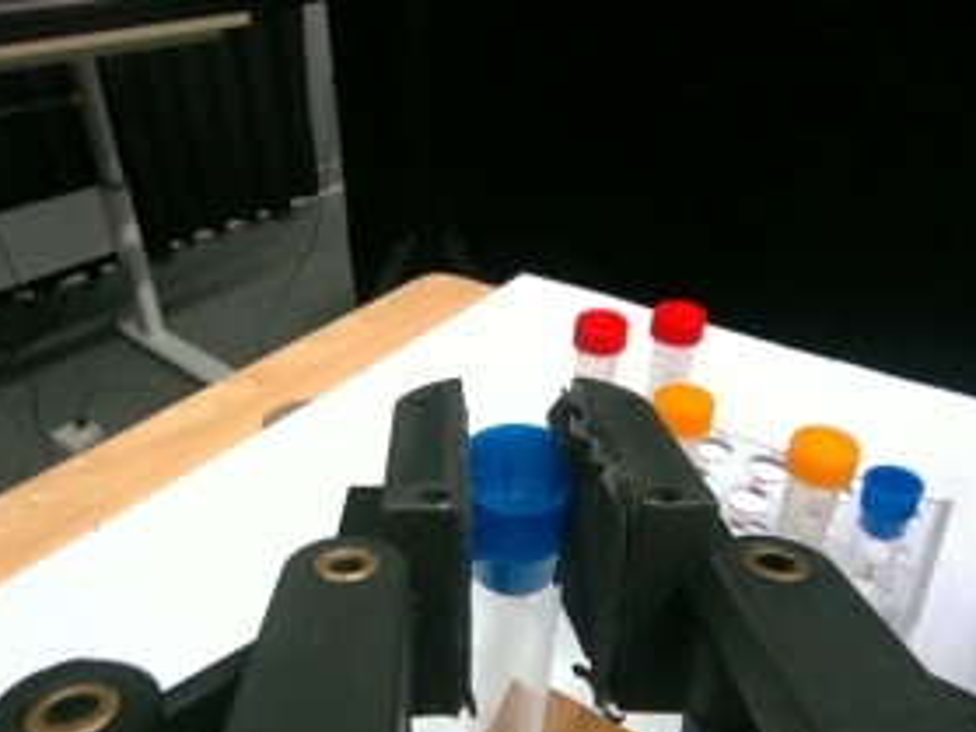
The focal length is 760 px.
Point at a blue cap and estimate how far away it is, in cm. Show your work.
Position in the image: (890, 481)
Endpoints: (892, 467), (892, 537)
Apparent size = 537 − 467 = 70 px
Physical size ≈ 2.2 cm
Depth = focal length × physical size / apparent size = 760 × 2.2 / 70 = 23.9 cm
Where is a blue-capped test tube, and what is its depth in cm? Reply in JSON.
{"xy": [519, 474], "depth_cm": 9.1}
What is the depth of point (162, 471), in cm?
46.6
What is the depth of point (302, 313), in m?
1.981
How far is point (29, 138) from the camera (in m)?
1.790
